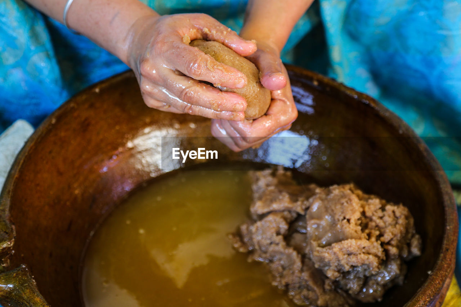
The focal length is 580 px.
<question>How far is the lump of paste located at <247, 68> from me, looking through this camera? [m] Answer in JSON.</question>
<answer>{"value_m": 0.573}</answer>
